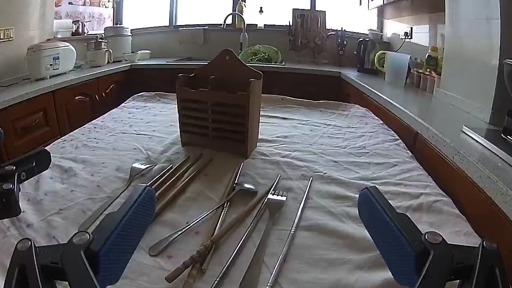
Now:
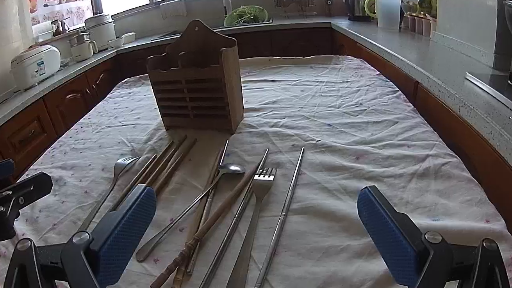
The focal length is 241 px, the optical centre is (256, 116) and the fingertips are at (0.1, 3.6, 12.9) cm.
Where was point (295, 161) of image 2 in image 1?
[304, 188]
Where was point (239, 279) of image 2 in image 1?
[252, 280]
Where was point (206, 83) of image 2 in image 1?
[230, 108]
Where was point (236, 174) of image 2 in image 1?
[250, 191]
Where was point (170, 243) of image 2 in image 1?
[185, 243]
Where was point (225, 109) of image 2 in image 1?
[244, 134]
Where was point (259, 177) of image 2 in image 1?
[272, 196]
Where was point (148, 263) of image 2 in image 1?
[161, 258]
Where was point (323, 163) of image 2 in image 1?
[329, 192]
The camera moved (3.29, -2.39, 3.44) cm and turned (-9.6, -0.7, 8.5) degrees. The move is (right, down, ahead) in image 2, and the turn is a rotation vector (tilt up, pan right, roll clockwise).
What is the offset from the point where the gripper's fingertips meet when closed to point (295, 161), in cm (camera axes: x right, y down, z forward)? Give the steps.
In image 1: (304, 188)
Lens distortion: too large to triangulate
Depth by eye ≈ 31.3 cm
Right of the camera ≈ 5.2 cm
Down from the camera ≈ 6.0 cm
From the fingertips = (right, down, depth) - fingertips = (5.2, 6.0, 31.3) - (0.1, 3.6, 12.9) = (5.1, 2.4, 18.4) cm
Between the fingers? no
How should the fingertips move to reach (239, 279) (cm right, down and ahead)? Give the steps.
In image 1: (252, 280)
Lens distortion: large, but it has little effect on this depth
Without the rotation = (252, 280) rotated by (9.6, 0.7, -8.5) degrees = (274, 225)
Shift in y = 225 - 279 = -54 px
Pixels from centre = 225 - 116 = 109 px
Depth = (focal length × move down - pixels from centre × move ahead) / shift = (241 × (-2.39) - 109 × 3.44) / (-54) = (-575.99 - 374.96) / (-54) = -950.95 / (-54) = 17.6 cm
Right of the camera ≈ -1.5 cm
Down from the camera ≈ 14.4 cm
From the fingertips = (right, down, depth) - fingertips = (-1.5, 14.4, 17.6) - (0.1, 3.6, 12.9) = (-1.6, 10.8, 4.7) cm
Between the fingers? no
